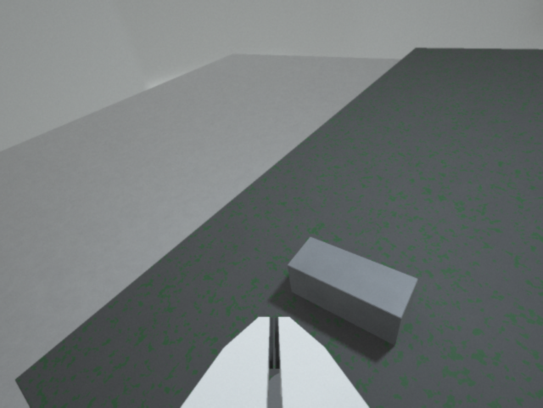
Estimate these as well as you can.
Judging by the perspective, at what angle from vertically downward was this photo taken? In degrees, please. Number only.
52
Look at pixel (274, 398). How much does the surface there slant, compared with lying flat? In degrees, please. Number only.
0
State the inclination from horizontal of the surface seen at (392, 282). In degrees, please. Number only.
0
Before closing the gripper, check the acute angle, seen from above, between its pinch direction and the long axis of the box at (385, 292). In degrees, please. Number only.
36
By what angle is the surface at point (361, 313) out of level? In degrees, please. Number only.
90
